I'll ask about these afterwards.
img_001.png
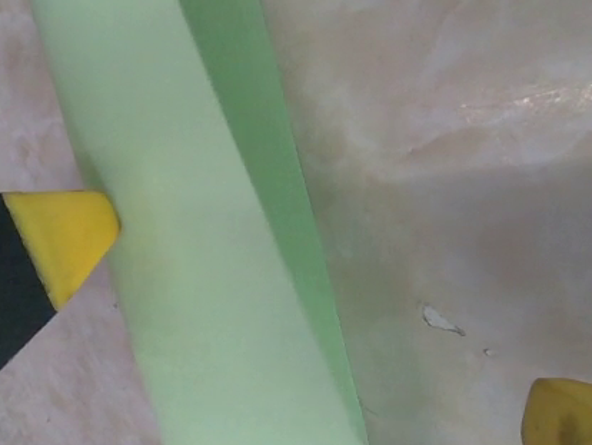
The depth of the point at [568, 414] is nine centimetres.
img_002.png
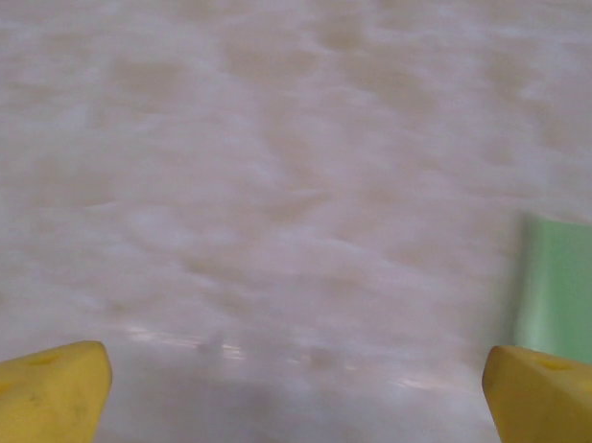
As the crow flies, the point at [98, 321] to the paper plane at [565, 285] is thirty centimetres.
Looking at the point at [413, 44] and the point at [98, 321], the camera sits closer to the point at [98, 321].
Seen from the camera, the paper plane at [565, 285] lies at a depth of twenty-five centimetres.
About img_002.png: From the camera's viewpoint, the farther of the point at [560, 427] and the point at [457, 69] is the point at [457, 69].
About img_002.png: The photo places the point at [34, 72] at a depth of twenty-six centimetres.
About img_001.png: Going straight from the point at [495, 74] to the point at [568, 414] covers seven centimetres.
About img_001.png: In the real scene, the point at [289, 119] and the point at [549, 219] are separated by eight centimetres, point to point.
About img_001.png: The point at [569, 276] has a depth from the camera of thirteen centimetres.
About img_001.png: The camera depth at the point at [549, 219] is thirteen centimetres.
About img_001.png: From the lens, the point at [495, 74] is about thirteen centimetres away.
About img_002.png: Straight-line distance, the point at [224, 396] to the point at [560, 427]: eighteen centimetres.
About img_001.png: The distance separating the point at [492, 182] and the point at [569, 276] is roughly three centimetres.
